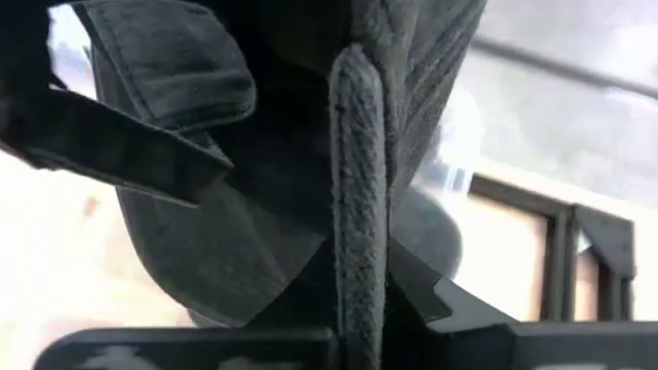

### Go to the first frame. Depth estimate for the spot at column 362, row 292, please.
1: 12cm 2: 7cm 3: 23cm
2

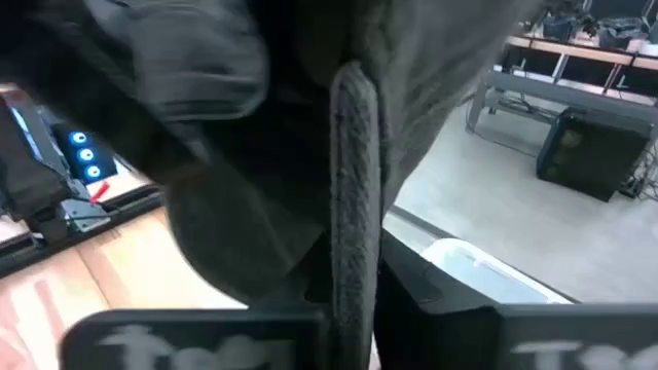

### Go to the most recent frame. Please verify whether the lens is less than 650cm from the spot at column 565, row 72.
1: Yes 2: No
1

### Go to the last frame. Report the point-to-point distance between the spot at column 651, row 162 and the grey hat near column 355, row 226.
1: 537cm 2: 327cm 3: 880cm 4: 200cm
2

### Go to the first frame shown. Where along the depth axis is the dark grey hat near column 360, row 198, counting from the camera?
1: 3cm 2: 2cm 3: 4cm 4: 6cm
4

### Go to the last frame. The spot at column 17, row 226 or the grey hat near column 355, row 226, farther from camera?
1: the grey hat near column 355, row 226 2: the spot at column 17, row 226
2

